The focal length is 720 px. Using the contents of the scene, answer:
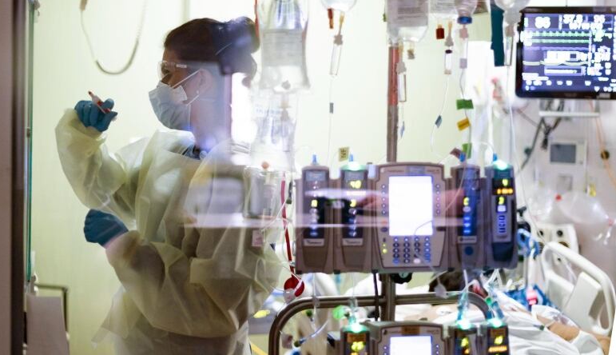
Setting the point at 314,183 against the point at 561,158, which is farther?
the point at 561,158

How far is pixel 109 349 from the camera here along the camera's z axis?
2.14 metres

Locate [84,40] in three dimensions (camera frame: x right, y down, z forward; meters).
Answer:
(-0.67, -0.41, 2.16)

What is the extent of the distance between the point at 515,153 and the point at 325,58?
0.83 meters

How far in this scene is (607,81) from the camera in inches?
87.0

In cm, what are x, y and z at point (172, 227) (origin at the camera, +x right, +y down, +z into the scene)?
(-39, 14, 207)

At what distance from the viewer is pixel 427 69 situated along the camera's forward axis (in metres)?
2.28

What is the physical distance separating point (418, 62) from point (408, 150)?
11.1 inches

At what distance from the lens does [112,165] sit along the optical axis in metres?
2.11

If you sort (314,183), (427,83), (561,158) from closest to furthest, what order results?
(314,183), (427,83), (561,158)

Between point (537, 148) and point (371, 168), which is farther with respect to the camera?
point (537, 148)

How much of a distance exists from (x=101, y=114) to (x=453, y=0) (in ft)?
3.46

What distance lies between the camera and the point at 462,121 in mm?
2331

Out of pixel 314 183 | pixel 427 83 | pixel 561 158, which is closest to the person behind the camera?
pixel 314 183

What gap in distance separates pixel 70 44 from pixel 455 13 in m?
1.14

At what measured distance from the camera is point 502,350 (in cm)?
207

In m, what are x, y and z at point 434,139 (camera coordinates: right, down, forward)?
(0.40, -0.12, 2.27)

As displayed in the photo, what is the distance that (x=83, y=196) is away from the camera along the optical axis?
2.11 metres

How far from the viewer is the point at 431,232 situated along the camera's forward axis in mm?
2016

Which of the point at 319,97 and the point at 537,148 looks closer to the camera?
the point at 319,97

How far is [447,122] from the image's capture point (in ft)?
7.70

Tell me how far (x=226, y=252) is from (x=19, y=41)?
79 cm

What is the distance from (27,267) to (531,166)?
179 cm
